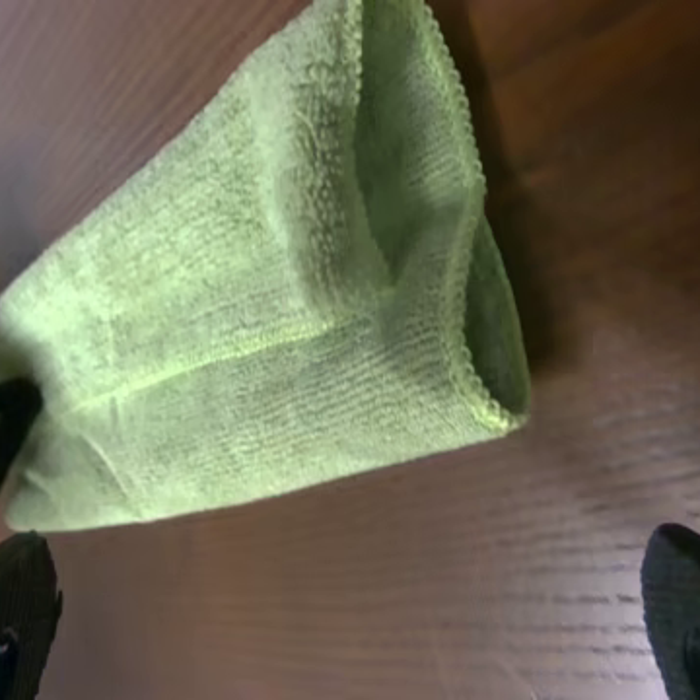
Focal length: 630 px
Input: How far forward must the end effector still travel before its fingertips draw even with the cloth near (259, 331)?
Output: 8.4cm
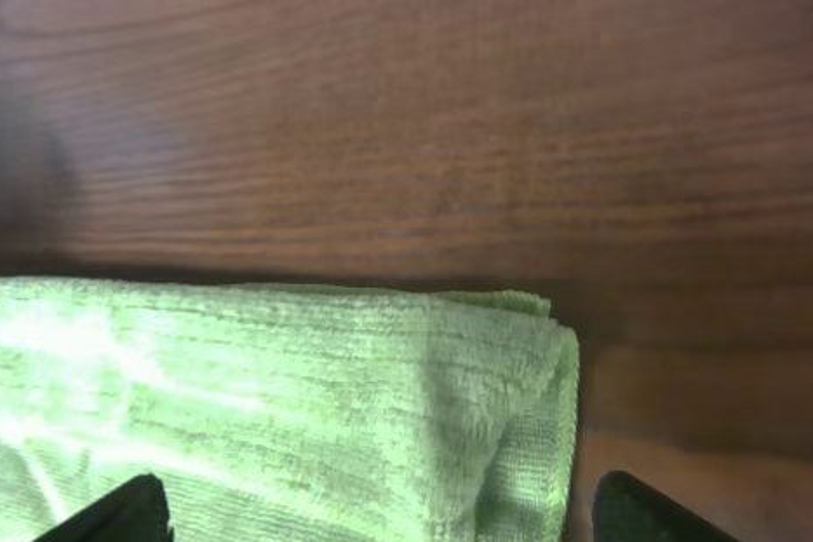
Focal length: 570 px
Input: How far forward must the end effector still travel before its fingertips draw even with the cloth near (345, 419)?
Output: 6.5cm
